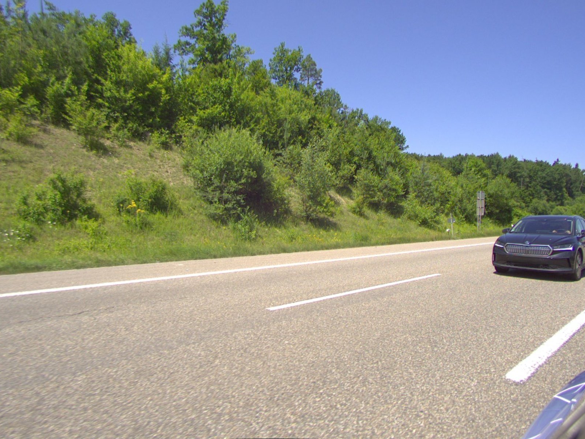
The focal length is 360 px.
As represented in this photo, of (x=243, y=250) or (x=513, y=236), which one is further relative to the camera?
(x=243, y=250)

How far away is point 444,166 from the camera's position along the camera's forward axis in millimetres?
43839

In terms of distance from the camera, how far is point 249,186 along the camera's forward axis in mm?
20742

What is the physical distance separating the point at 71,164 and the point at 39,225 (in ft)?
16.6

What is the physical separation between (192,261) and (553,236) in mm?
10227

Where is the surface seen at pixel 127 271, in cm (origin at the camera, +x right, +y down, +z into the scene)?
(-437, 132, 936)

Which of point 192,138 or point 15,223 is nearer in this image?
point 15,223

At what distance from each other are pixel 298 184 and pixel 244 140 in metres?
5.24

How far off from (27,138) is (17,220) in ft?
23.0

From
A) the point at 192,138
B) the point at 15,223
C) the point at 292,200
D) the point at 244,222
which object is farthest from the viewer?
the point at 292,200

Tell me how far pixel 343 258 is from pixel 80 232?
34.0 feet

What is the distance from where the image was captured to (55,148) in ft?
58.9

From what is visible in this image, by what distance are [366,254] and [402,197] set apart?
69.2 feet

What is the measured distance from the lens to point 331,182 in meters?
28.7

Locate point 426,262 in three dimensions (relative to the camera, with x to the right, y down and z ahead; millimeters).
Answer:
(4425, 1356, 12276)

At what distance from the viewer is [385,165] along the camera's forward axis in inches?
1439

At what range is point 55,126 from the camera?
20.0 meters

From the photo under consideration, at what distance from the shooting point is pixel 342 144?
103 feet

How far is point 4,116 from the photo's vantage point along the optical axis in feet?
60.7

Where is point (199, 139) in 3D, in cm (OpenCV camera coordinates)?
(-582, -483, 2244)

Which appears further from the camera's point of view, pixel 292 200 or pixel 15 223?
pixel 292 200

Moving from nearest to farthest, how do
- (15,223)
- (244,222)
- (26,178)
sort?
(15,223) < (26,178) < (244,222)

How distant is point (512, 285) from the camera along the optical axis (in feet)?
27.0
